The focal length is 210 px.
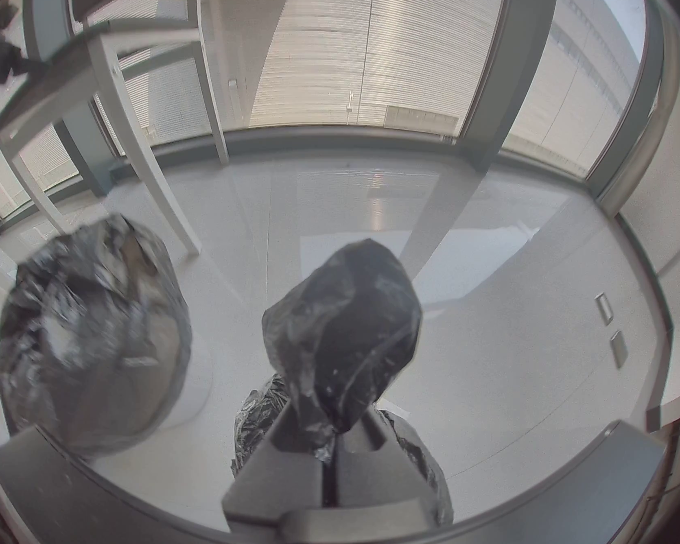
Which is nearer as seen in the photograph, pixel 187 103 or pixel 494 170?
pixel 187 103

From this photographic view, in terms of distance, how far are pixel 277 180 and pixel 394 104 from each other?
521 mm

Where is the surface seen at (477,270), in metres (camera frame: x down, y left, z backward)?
(0.000, -0.333, -0.462)

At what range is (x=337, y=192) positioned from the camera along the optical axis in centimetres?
55.6

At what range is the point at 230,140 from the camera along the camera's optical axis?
0.556 meters

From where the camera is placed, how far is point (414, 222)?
20.55 inches

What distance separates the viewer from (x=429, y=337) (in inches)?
14.54

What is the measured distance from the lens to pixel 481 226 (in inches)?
21.68

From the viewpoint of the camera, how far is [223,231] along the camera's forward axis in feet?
1.468

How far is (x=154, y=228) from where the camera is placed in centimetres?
42.4

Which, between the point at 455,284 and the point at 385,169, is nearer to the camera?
the point at 455,284

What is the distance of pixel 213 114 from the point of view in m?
0.443

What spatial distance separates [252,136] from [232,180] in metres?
0.183

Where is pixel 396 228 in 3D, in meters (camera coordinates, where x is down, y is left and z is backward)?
(-0.106, -0.141, -0.505)

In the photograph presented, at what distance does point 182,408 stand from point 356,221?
1.715 feet

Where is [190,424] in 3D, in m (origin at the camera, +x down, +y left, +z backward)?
(0.250, 0.233, -0.244)

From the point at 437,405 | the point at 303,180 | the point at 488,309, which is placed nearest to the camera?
the point at 437,405

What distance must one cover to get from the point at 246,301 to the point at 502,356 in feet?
1.707

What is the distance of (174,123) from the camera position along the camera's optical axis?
0.497 metres

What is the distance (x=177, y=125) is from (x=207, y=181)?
0.279 m

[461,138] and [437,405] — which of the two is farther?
[461,138]

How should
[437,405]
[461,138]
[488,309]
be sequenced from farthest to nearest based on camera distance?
[461,138] > [488,309] > [437,405]

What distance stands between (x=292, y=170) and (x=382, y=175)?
282 mm
